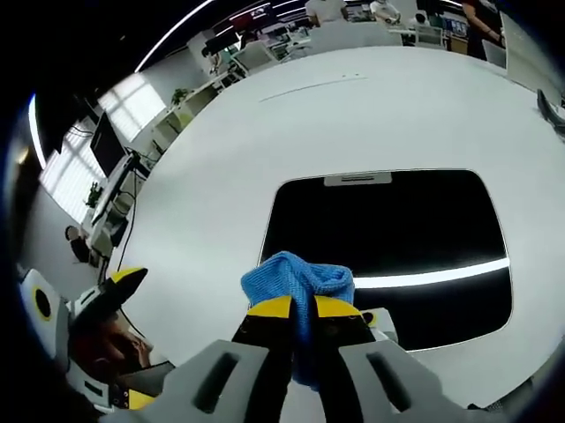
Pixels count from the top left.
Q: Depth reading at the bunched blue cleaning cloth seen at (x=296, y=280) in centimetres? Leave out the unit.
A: 11.1
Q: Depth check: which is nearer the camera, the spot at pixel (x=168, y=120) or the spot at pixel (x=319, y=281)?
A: spot at pixel (x=319, y=281)
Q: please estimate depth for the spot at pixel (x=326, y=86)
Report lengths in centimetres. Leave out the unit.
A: 37.1
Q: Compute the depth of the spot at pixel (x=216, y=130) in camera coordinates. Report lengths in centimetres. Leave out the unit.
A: 44.6
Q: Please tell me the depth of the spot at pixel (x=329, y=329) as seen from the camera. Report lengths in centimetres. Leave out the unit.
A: 7.3
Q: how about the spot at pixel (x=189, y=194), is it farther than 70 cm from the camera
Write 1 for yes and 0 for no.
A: 0
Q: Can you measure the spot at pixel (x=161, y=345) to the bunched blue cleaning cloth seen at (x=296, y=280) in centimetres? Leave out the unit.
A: 22.2
